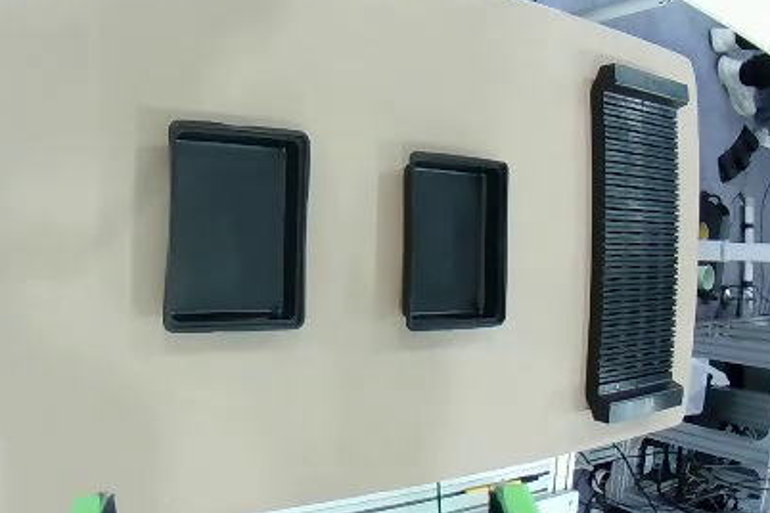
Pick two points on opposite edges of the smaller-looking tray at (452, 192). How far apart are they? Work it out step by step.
Physical size ≈ 18.8 cm
Edge pixels: (454, 328), (456, 158)
Apparent size = √((456 - 454)² + (328 - 158)²) = 170 px
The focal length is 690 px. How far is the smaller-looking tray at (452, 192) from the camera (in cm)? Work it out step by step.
Distance = focal length × physical size / apparent size = 690 × 18.8 / 170 = 76.3 cm
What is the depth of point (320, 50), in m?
0.68
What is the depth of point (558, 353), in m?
0.86
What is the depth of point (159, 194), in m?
0.62
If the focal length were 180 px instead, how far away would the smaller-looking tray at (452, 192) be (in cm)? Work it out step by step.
Distance = focal length × physical size / apparent size = 180 × 18.8 / 170 = 19.9 cm
